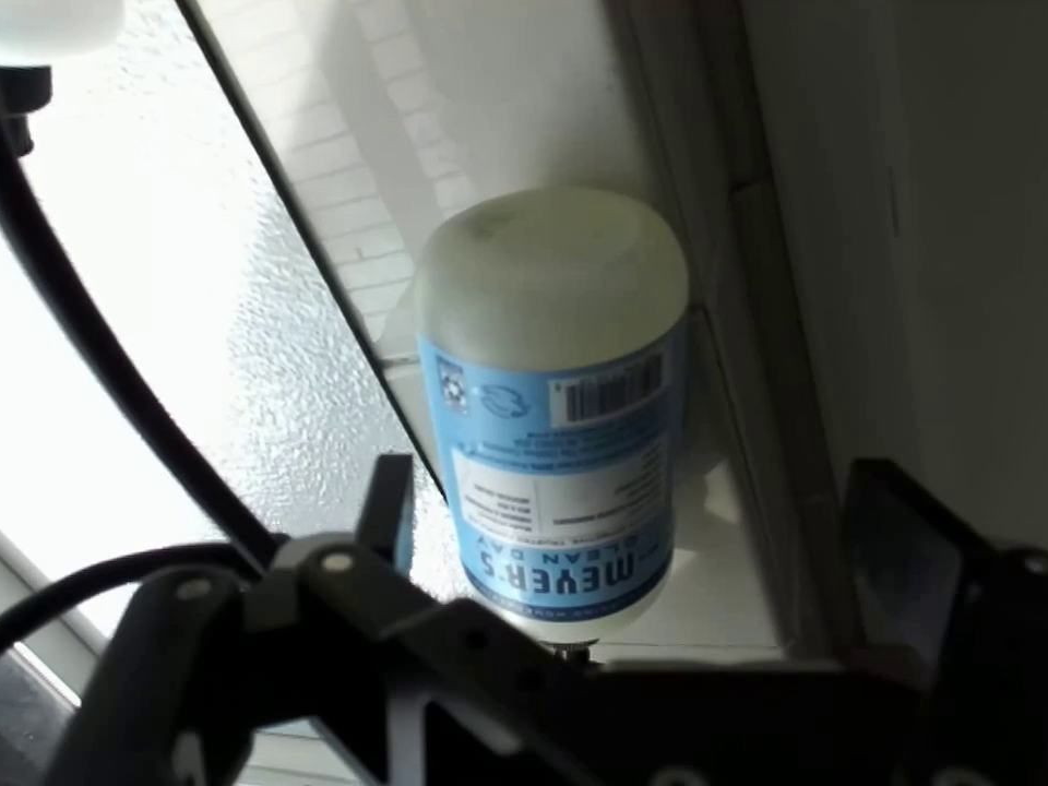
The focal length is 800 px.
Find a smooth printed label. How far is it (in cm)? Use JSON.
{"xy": [560, 438], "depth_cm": 18.1}
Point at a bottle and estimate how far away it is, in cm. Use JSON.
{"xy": [550, 282], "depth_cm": 17.3}
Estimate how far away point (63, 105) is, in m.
0.245
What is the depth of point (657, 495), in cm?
20.5
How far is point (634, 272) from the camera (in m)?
0.177
